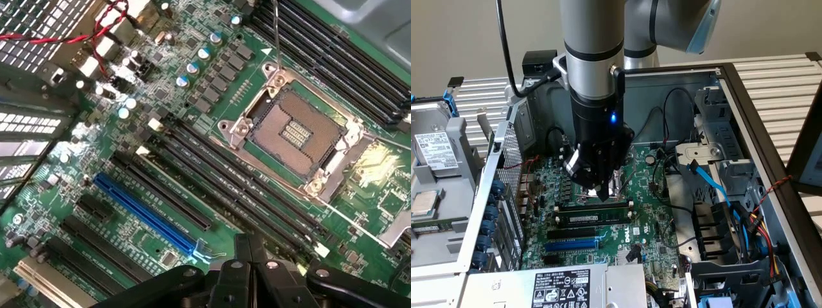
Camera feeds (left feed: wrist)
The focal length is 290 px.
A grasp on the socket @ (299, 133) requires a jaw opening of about 56 mm.
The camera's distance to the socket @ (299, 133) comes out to 222 mm.
